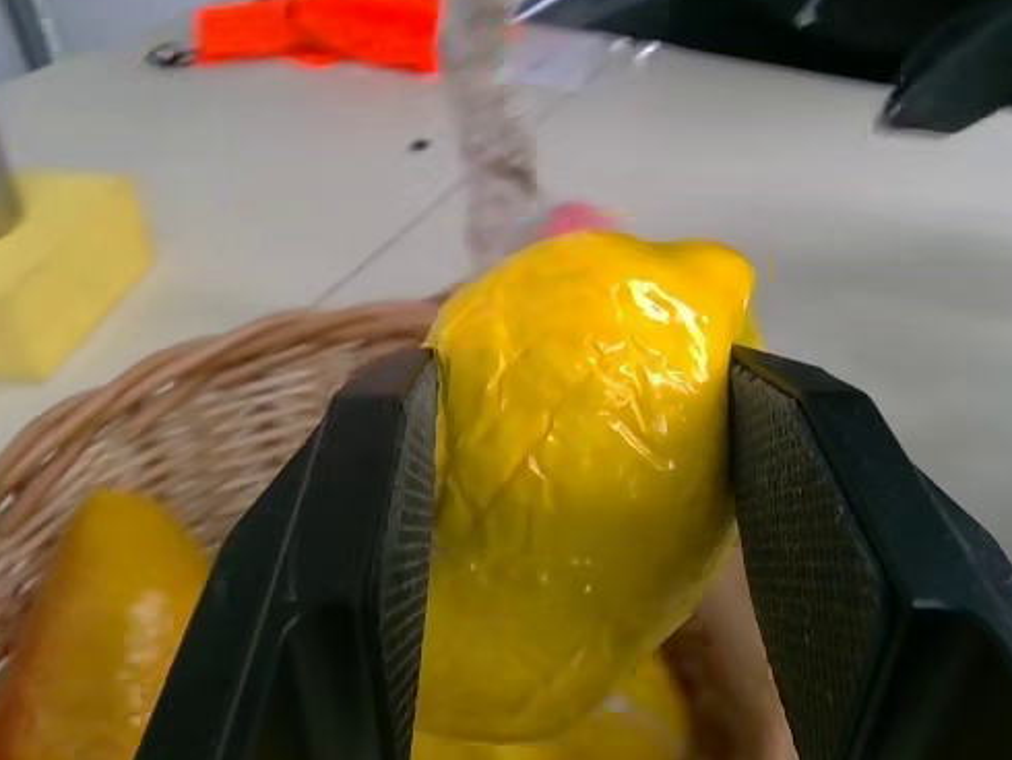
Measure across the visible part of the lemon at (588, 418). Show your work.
Physical size ≈ 6.2 cm
Edge pixels: (580, 722), (594, 230)
Apparent size = √((594 - 580)² + (722 - 230)²) = 492 px
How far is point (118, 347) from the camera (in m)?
0.379
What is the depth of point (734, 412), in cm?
9.8
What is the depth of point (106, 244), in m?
0.399
